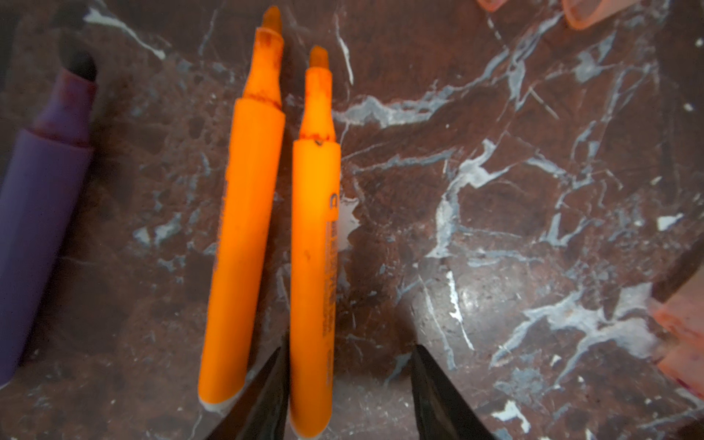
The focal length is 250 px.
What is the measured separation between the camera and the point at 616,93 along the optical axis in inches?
3.24

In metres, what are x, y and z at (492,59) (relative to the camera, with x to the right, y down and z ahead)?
(0.047, -0.049, 0.081)

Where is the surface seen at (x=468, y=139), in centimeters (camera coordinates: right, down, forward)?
(4.0, -2.5, 8.5)

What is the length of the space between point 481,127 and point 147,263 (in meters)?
0.129

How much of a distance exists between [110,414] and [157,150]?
0.104m

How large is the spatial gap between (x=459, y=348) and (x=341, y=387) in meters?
0.049

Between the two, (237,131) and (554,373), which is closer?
(237,131)

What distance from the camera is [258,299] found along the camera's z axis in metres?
0.094

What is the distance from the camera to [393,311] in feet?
0.309

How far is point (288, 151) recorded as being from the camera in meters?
0.086

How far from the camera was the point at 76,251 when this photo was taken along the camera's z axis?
3.61 inches

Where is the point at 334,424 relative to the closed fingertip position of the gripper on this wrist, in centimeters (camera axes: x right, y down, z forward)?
(-0.6, 2.8, 0.8)

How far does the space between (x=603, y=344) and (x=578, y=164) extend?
0.220 feet

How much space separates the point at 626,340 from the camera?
95mm

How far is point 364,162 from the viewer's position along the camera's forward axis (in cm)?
8.6

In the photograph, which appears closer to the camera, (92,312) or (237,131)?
(237,131)

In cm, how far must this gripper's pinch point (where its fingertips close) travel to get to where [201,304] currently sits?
6.0

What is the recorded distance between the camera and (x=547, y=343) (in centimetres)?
9.6

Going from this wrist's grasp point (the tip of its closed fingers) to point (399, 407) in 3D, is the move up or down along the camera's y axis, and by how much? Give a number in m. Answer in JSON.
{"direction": "down", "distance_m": 0.021}

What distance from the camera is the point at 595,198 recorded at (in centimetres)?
8.7

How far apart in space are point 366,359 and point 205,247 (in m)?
0.073

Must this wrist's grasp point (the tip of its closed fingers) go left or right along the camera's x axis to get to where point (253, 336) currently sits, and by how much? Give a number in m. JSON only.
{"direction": "left", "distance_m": 0.037}

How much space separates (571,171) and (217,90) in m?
0.125

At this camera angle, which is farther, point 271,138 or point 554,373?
point 554,373

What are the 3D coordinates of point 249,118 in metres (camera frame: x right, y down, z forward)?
(-0.030, -0.027, 0.072)
